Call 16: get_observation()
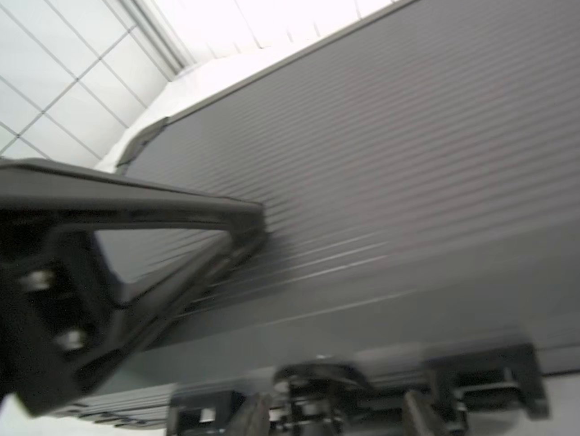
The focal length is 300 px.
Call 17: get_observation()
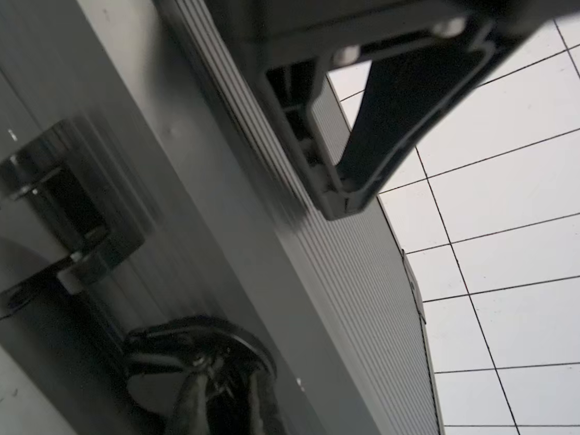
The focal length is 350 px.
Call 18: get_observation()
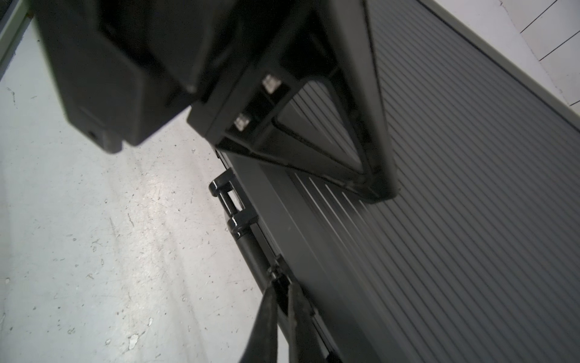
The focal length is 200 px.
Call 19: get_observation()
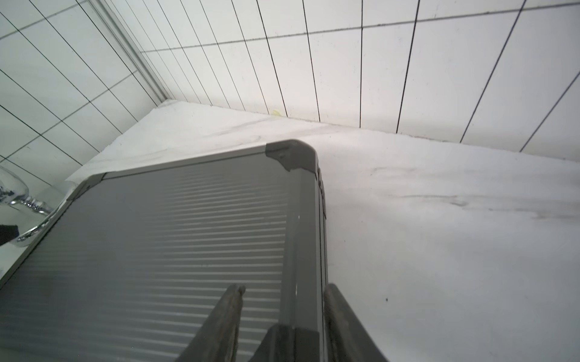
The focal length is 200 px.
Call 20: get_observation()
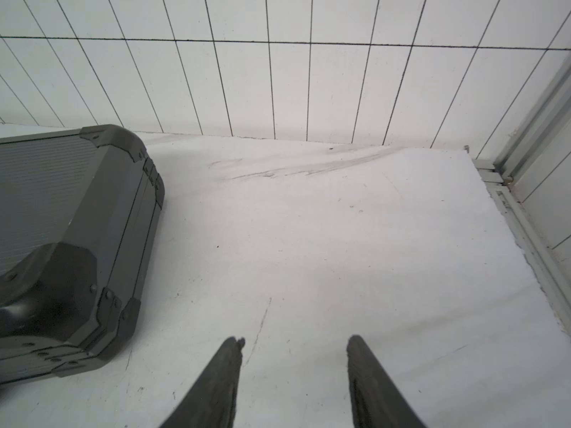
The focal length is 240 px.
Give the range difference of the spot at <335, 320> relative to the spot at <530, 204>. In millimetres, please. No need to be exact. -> roughly -132 millimeters
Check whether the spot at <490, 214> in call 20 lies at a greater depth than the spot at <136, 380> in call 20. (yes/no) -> yes
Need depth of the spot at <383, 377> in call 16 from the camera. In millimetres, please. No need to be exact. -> roughly 107 millimeters
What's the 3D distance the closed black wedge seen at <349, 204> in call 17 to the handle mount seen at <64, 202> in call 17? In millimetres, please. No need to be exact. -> roughly 87 millimeters
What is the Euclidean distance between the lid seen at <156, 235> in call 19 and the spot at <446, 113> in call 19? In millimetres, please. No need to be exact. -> roughly 360 millimeters
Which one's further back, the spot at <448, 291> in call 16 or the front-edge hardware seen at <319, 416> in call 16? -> the front-edge hardware seen at <319, 416> in call 16
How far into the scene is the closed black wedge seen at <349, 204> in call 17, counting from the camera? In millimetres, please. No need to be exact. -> roughly 123 millimeters
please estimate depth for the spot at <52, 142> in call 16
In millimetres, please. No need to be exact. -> roughly 619 millimeters
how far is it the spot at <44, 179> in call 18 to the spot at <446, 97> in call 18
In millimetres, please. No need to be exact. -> roughly 339 millimeters
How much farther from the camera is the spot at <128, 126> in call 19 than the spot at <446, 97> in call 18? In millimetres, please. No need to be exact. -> 508 millimeters
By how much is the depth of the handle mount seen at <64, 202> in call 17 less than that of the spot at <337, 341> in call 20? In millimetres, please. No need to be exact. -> 141 millimeters
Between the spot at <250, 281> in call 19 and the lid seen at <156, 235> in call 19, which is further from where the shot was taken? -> the lid seen at <156, 235> in call 19
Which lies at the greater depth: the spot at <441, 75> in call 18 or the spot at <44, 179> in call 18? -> the spot at <44, 179> in call 18
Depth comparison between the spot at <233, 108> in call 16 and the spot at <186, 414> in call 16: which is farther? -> the spot at <233, 108> in call 16
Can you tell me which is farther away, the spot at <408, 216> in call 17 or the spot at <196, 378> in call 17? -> the spot at <408, 216> in call 17
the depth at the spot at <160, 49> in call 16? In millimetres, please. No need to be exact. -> roughly 717 millimeters
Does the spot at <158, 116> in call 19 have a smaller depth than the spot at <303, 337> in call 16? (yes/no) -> no
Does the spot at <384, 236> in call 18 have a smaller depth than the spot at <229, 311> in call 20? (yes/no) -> yes
